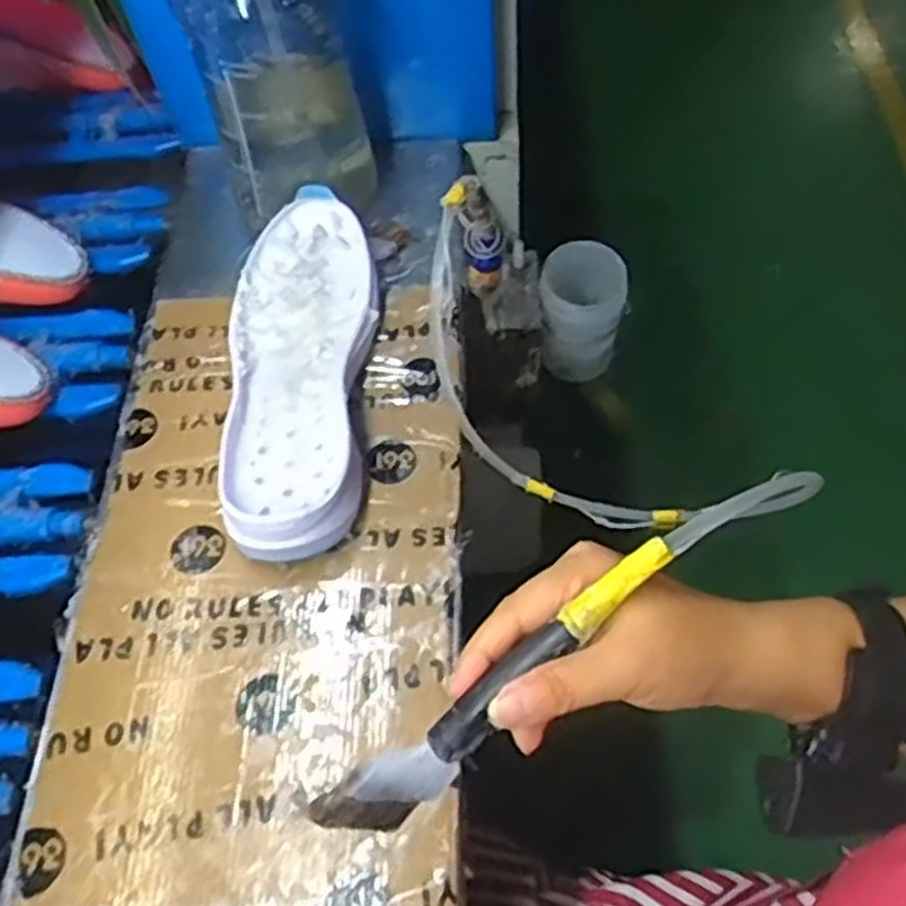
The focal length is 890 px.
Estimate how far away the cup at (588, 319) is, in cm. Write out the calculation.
Endpoints: (583, 240), (583, 383)
Real span ≈ 12.7 cm
Span in pixels = 383 - 240 = 143 px
Depth = focal length * real span / span in pixels = 890 * 12.7 / 143 = 79.0 cm
